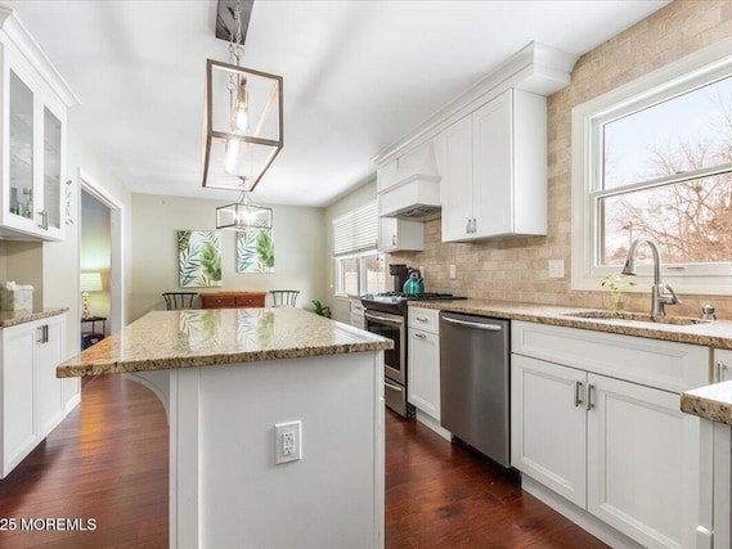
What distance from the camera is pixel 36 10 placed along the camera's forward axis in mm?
2040

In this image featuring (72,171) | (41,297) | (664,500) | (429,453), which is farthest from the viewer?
(72,171)

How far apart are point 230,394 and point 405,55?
7.13ft

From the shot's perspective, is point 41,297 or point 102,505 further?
point 41,297

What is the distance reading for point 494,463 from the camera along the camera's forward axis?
2.30 m

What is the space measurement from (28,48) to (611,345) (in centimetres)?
338

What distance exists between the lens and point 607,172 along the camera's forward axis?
2.30m

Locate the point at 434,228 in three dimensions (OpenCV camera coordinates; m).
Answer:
(0.68, -0.46, 3.90)

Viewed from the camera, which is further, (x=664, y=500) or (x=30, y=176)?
(x=30, y=176)

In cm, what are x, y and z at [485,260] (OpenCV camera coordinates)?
(97, -11, 315)

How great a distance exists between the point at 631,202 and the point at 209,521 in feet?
8.16

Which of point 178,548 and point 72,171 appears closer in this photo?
point 178,548

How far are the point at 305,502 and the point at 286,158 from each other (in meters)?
3.80

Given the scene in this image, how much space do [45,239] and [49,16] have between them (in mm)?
1525

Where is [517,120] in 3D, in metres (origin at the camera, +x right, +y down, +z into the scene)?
(0.97, -0.99, 2.48)

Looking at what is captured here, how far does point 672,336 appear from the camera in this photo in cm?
132

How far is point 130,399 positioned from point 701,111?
4.55m

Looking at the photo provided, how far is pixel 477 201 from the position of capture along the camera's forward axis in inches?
111

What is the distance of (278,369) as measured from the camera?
4.08 feet

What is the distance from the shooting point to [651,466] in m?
1.41

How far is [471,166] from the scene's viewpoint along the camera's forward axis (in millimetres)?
2866

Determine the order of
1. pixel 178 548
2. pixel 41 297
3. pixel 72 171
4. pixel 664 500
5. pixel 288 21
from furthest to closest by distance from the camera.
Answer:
pixel 72 171 > pixel 41 297 > pixel 288 21 > pixel 664 500 > pixel 178 548

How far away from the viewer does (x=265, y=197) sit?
643 cm
